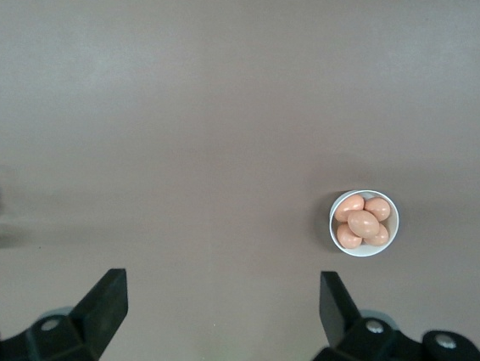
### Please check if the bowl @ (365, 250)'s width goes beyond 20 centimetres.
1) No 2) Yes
1)

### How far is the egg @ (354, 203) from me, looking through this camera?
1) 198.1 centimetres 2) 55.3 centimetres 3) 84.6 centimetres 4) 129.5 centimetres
2)

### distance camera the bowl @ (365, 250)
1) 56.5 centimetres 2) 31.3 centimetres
1)

